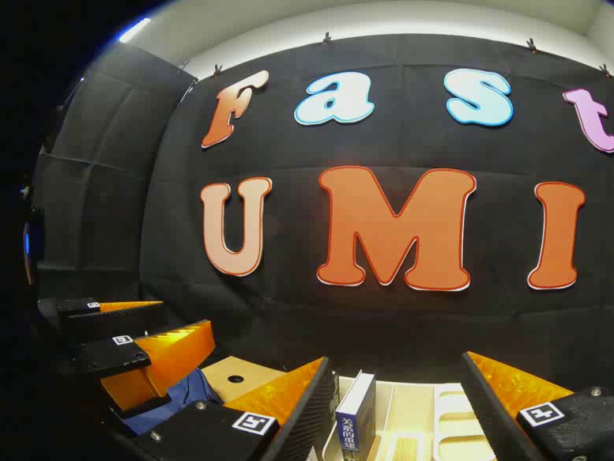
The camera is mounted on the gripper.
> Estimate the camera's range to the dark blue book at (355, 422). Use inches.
10.0
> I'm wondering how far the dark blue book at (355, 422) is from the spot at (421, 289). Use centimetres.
36.0
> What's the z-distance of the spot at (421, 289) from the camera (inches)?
19.9
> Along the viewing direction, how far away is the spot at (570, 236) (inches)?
14.1
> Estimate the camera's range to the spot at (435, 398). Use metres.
0.327
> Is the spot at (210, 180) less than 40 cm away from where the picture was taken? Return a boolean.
false
